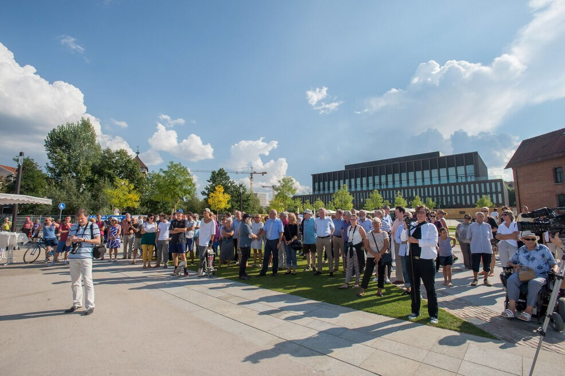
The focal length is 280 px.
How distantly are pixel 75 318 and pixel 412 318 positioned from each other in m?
6.14

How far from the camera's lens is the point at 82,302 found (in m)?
6.20

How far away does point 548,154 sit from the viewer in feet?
113

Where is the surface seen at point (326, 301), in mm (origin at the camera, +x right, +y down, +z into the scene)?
(949, 2478, 6059)

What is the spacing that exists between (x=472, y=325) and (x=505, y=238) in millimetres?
3549

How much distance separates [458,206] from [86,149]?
3304 inches

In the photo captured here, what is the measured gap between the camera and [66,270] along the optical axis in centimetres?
974

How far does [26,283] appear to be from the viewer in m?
7.79

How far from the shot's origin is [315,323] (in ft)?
15.8

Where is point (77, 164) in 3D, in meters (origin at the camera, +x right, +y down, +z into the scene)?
(-33.60, -3.91, 45.69)

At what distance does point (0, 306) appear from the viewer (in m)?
5.80

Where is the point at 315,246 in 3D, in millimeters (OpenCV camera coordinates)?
(1126, 2004, 9586)

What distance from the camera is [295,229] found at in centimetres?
931

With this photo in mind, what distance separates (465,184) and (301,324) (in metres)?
82.6

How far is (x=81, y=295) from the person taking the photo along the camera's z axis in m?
5.67

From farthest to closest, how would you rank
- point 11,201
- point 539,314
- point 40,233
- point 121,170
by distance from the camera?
point 121,170, point 40,233, point 11,201, point 539,314

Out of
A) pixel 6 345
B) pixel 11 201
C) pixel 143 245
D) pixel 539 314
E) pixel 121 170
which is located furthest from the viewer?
pixel 121 170

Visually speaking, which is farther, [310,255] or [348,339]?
[310,255]

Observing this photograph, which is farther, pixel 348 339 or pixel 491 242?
pixel 491 242

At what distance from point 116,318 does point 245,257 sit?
152 inches

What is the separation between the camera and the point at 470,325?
4660mm

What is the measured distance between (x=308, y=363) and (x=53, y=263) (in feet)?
39.4

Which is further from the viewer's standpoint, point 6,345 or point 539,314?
point 539,314
